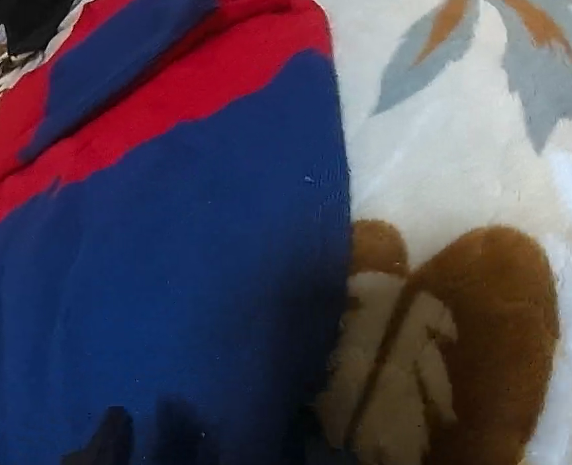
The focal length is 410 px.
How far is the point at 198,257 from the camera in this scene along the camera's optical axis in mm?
153

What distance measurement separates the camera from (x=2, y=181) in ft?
1.083

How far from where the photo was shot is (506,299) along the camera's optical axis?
0.332 ft

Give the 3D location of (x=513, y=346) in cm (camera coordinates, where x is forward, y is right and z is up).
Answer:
(9.6, 6.3, -2.7)

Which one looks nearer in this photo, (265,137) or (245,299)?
(245,299)

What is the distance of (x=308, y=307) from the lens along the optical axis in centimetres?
12.7

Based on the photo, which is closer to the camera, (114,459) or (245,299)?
(114,459)

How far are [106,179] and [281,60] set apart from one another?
0.375 feet

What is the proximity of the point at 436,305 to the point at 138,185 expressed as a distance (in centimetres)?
14.7

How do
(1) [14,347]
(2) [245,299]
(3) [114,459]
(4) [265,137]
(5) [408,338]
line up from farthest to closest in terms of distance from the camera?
(1) [14,347], (4) [265,137], (2) [245,299], (5) [408,338], (3) [114,459]

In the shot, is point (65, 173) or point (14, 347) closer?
point (14, 347)

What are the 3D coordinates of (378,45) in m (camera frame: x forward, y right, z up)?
(0.164, 0.043, 0.083)

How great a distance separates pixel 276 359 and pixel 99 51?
0.285 m

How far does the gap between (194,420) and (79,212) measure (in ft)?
0.474

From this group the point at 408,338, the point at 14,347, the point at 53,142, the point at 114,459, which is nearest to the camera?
the point at 114,459

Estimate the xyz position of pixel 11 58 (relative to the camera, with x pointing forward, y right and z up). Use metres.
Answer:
(0.565, -0.461, 0.342)

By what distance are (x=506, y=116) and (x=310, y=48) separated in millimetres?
92

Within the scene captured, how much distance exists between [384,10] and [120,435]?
204 mm

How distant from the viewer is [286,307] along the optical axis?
0.129 m

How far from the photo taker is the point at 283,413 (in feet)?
0.383

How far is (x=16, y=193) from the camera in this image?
29.8 cm

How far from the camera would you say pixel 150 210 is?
17.9 centimetres

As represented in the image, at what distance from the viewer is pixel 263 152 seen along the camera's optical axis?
0.158 meters
